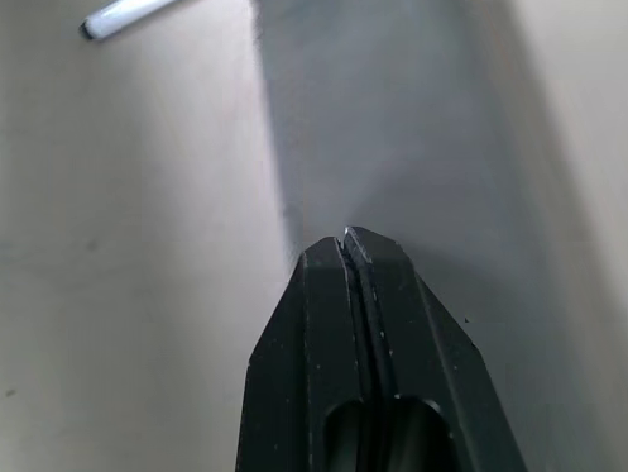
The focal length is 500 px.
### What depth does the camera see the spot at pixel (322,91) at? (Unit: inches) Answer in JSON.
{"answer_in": 4.5}

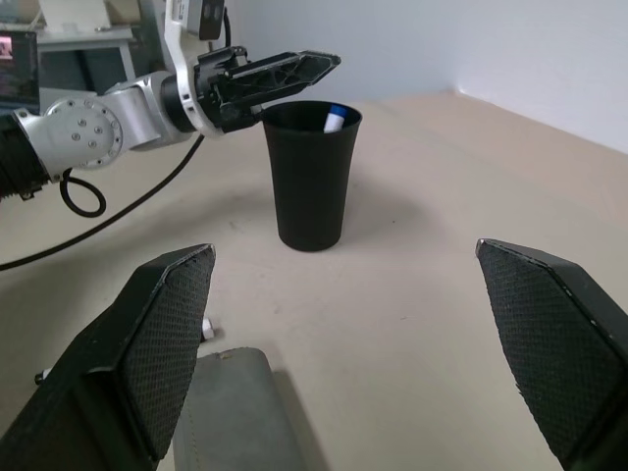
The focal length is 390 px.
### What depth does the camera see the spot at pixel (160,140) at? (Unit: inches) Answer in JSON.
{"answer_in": 13.0}

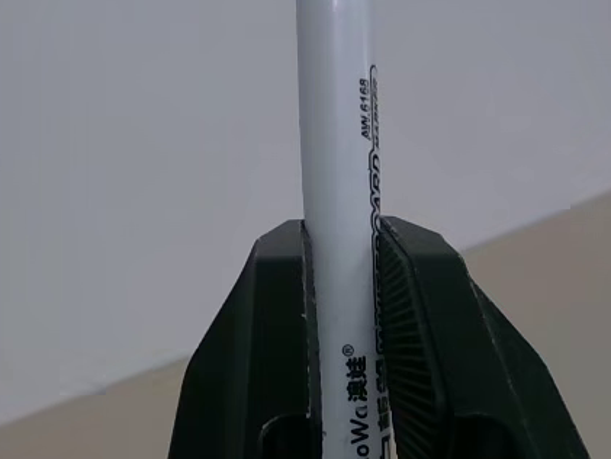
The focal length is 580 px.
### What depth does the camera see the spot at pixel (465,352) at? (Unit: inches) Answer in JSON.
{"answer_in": 2.5}

